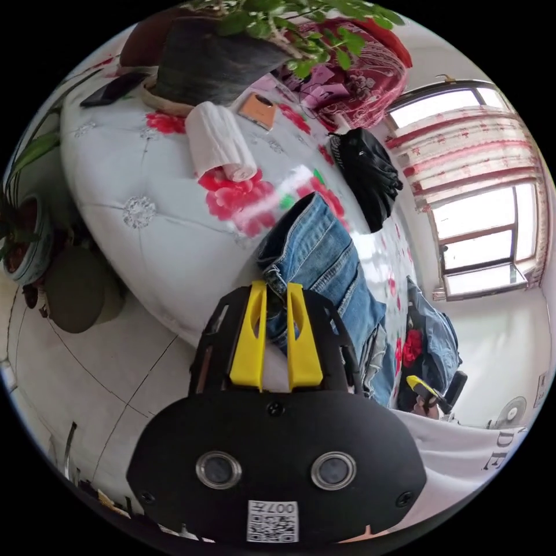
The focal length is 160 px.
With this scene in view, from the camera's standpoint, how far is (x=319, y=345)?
0.075 meters

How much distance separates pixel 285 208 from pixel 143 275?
227mm

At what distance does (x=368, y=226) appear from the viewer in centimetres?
54.8

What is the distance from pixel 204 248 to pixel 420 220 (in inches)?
87.19

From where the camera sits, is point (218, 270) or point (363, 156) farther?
point (363, 156)

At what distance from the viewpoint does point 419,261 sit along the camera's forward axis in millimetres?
1729

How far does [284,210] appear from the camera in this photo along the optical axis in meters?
0.255

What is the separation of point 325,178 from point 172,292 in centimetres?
43.8

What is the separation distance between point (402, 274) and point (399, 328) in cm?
42.0

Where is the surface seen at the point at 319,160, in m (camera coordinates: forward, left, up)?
(0.381, -0.114, 0.351)

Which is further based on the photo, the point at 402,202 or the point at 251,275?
the point at 402,202

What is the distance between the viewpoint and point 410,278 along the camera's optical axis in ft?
3.420

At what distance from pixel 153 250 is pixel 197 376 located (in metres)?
0.132

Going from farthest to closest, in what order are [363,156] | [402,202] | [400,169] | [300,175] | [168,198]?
1. [402,202]
2. [400,169]
3. [363,156]
4. [300,175]
5. [168,198]

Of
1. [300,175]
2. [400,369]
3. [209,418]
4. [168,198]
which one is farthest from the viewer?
[400,369]

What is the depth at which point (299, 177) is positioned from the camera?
299 mm

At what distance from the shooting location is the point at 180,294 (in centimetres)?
14.4

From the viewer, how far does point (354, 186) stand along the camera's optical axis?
48.9 centimetres

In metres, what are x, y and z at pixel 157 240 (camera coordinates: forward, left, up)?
(0.130, 0.120, 0.041)

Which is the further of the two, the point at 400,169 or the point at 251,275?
the point at 400,169

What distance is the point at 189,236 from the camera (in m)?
0.151

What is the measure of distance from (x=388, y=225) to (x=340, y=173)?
2.102 ft

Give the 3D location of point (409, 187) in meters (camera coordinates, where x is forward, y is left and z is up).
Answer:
(1.218, -1.385, 1.009)
